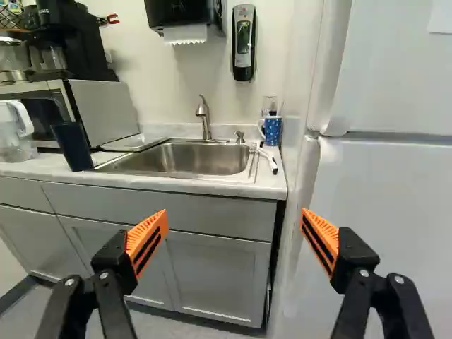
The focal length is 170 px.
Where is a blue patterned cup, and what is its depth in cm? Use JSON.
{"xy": [272, 130], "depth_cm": 82.0}
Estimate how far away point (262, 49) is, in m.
0.830
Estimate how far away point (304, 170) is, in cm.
29.9
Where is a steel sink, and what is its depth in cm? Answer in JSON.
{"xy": [190, 159], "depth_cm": 100.0}
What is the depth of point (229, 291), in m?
0.709
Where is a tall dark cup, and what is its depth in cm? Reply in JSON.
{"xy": [73, 147], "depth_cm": 59.2}
